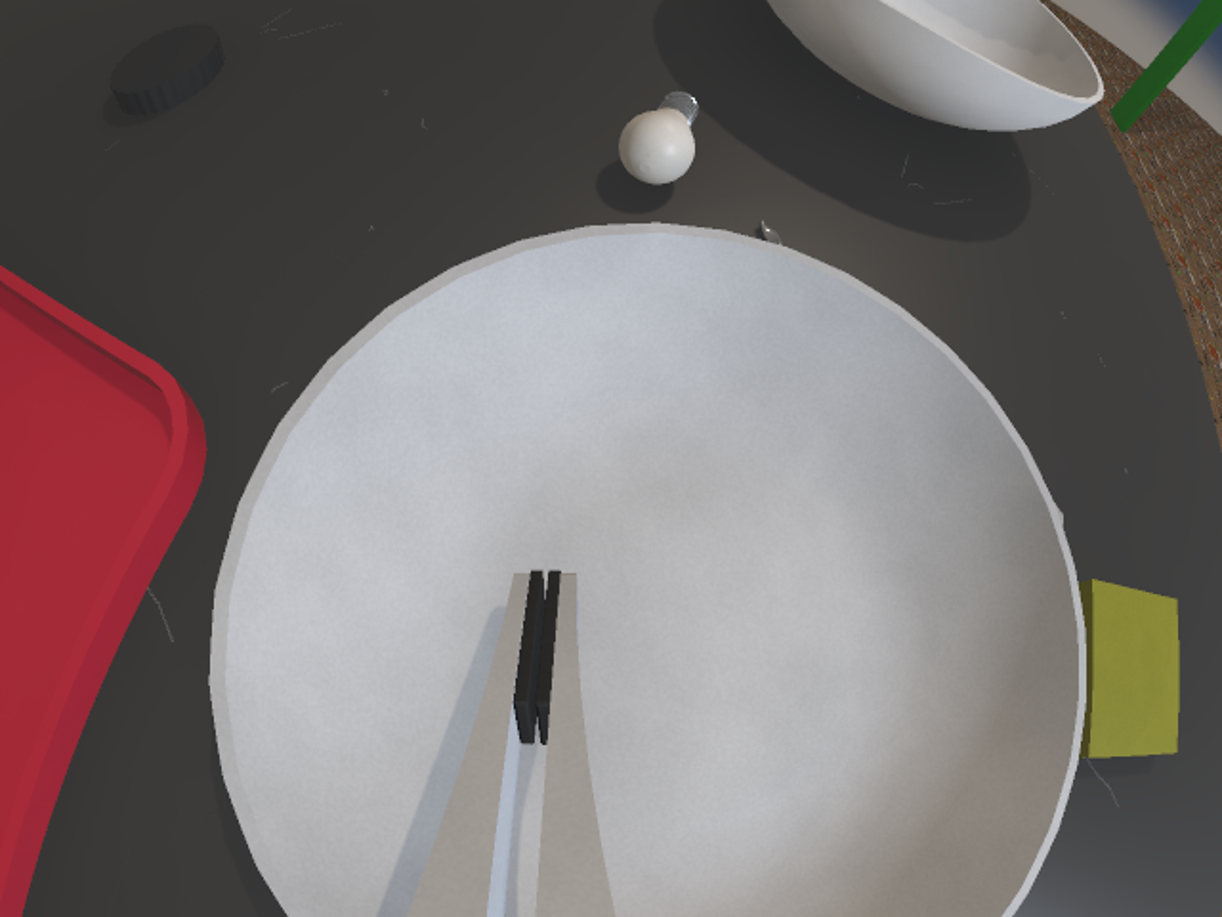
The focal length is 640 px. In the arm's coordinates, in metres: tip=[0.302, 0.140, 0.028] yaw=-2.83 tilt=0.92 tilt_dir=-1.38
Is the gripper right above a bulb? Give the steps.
Bulb: at (661, 140)
Where the gripper would land, going straight down: (545, 596)
Gap right in the image ~ 0.026 m
Gap up in the image ~ 0.120 m
Image right, in the arm's axes = (cos(yaw), sin(yaw)) = (cos(-2.83), sin(-2.83)) = (-0.952, -0.307)
Image up, in the arm's axes = (-sin(yaw), cos(yaw)) = (0.307, -0.952)
Move = gap right * image right + gap up * image up = 0.026 * (-0.952, -0.307) + 0.120 * (0.307, -0.952) = (0.012, -0.122) m
Goal = tip + move = (0.302, 0.140) + (0.012, -0.122) = (0.314, 0.018) m
Length of the move = sqrt(0.012**2 + (-0.122)**2) = 0.123 m
Lined up (within 0.02 m)? 0.123 >= 0.02, so no
